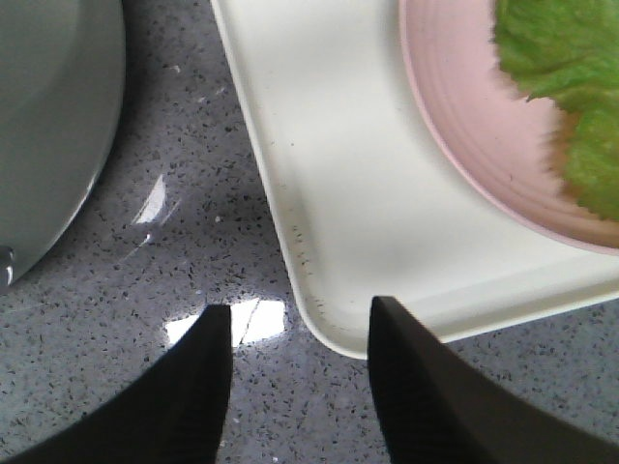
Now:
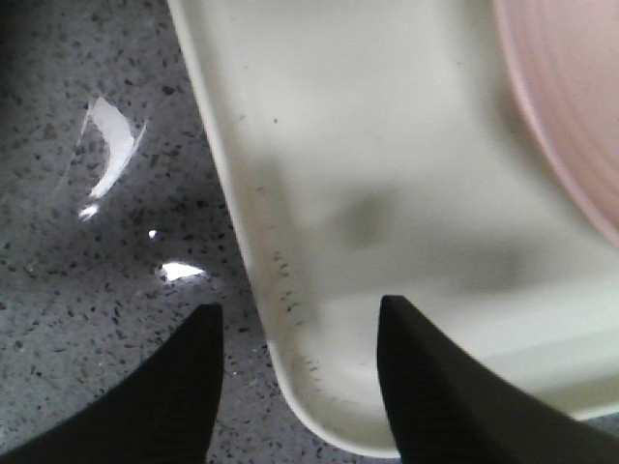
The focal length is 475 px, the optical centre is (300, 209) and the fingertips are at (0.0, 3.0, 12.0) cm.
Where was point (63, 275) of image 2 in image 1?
[158, 245]
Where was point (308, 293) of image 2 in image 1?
[315, 255]
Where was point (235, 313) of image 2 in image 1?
[268, 270]
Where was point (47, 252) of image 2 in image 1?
[149, 231]
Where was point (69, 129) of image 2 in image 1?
[168, 153]
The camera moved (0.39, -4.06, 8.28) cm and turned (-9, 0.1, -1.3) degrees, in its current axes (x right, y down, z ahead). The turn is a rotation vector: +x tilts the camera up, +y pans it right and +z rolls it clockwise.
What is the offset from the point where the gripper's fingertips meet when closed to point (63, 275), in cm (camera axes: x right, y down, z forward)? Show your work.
In image 1: (158, 245)
Lens distortion: small
Corrected for the turn = (158, 245) rotated by (9, -0.1, 1.3) degrees = (157, 167)
Parallax in y = 167 − 275 = -108 px
Pixels from centre = 167 − 209 = -42 px
Depth = (focal length × move down − pixels from centre × move ahead) / parallax = (475 × (-4.06) − (-42) × 8.28) / (-108) = (-1928.5 − (-347.76)) / (-108) = -1580.74 / (-108) = 14.6 cm
Right of the camera = (x − centre x) × depth / focal length = (63 − 300) × 14.6 / 475 = -7.3 cm
Down from the camera = (y − centre y) × depth / focal length = (275 − 209) × 14.6 / 475 = 2.0 cm
Offset = (right, down, depth) − fingertips = (-7.3, 2.0, 14.6) − (0.0, 3.0, 12.0) = (-7.3, -1.0, 2.6) cm
Between the fingers? no
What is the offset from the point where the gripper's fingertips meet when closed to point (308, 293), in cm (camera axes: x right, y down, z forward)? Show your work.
In image 1: (315, 255)
Lens distortion: small
Corrected for the turn = (315, 255) rotated by (9, -0.1, 1.3) degrees = (314, 181)
Parallax in y = 181 − 293 = -112 px
Pixels from centre = 181 − 209 = -28 px
Depth = (focal length × move down − pixels from centre × move ahead) / parallax = (475 × (-4.06) − (-28) × 8.28) / (-112) = (-1928.5 − (-231.84)) / (-112) = -1696.66 / (-112) = 15.1 cm
Right of the camera = (x − centre x) × depth / focal length = (308 − 300) × 15.1 / 475 = 0.3 cm
Down from the camera = (y − centre y) × depth / focal length = (293 − 209) × 15.1 / 475 = 2.7 cm
Offset = (right, down, depth) − fingertips = (0.3, 2.7, 15.1) − (0.0, 3.0, 12.0) = (0.3, -0.3, 3.1) cm
Between the fingers? no
